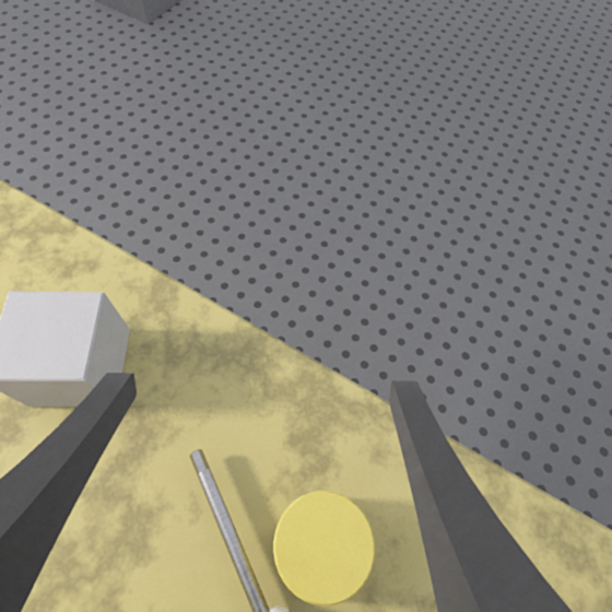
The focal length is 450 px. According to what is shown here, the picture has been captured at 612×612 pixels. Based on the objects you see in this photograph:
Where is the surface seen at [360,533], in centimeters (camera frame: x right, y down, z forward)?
(2.2, 9.3, 18.3)

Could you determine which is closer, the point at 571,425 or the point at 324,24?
the point at 571,425

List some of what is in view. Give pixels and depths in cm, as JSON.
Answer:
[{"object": "cylinder", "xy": [324, 548], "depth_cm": 17.9}, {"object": "cube", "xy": [58, 345], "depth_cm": 19.4}]

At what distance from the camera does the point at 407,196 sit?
1162 millimetres

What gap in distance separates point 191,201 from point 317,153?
0.365 metres

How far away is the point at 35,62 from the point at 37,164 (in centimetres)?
41.3

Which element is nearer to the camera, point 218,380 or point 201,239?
point 218,380

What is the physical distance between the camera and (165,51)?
137.3 centimetres

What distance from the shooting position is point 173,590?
0.191 meters

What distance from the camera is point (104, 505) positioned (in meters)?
0.204

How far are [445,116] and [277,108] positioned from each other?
19.41 inches

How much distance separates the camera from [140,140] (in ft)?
3.928

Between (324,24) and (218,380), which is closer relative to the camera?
(218,380)

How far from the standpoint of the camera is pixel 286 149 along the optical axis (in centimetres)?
121.4

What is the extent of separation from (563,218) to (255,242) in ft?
2.614

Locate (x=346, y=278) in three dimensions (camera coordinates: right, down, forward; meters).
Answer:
(0.095, -0.065, 1.036)

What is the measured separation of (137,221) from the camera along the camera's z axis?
3.528 ft

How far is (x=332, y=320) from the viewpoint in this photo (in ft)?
3.225
